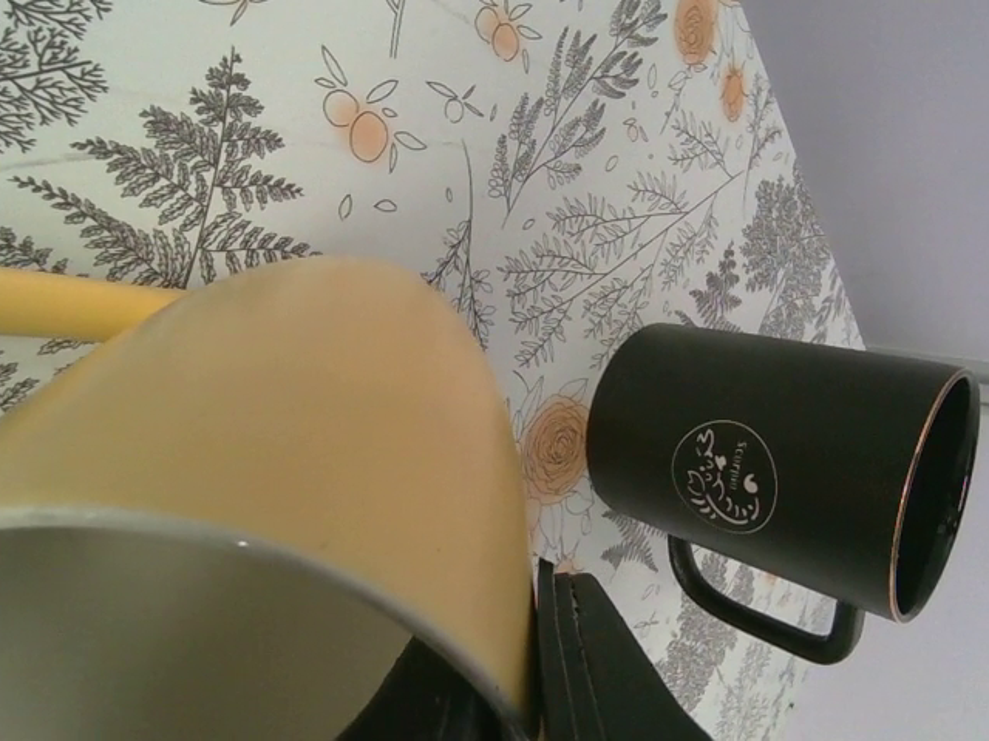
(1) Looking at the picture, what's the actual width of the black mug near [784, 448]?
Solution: The width across the black mug near [784, 448] works out to 13.2 centimeters.
